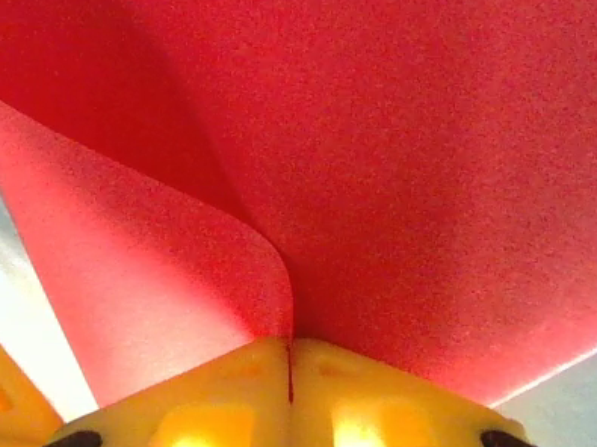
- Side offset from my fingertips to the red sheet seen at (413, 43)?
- 1.3 cm right
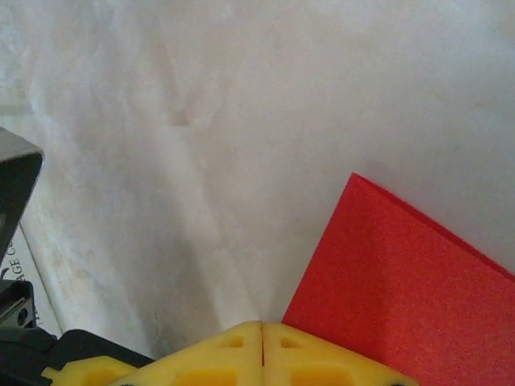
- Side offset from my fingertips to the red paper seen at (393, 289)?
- 2.2 cm right
